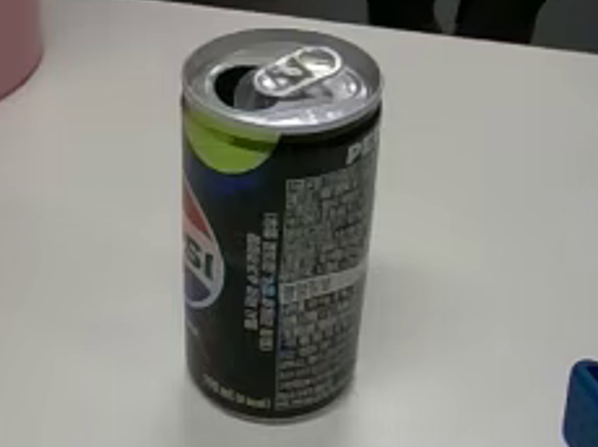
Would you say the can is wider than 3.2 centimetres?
yes
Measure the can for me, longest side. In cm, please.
approximately 11.3 centimetres
